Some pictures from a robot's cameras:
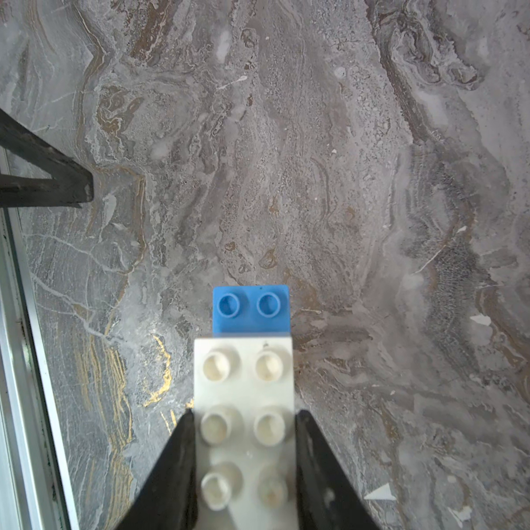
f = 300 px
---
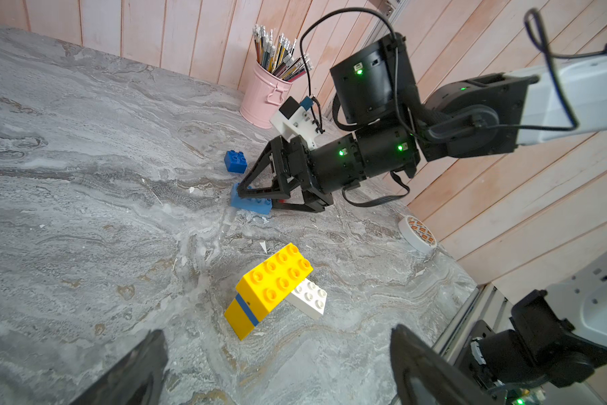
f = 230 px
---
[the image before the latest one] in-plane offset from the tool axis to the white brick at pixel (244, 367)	2 mm left and 18 mm up.
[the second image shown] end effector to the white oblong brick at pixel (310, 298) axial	136 mm.
